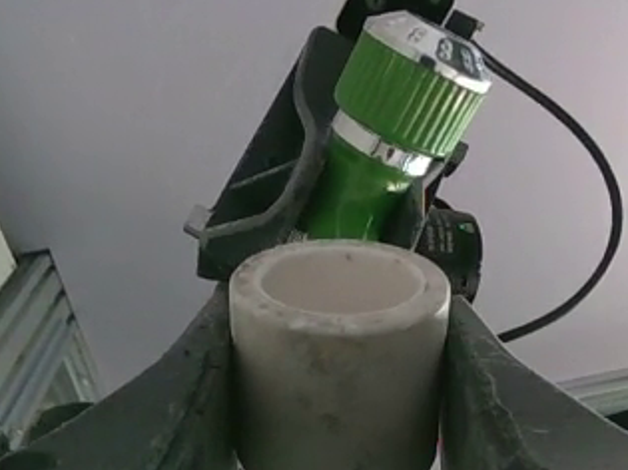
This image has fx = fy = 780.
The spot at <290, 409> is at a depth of 11 cm.
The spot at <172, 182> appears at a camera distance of 79 cm.
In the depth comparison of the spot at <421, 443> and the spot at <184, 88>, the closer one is the spot at <421, 443>.
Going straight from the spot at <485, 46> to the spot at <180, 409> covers 69 cm.
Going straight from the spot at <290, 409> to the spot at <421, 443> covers 2 cm.
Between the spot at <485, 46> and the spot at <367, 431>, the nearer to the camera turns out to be the spot at <367, 431>.
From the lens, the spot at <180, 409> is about 9 cm away.
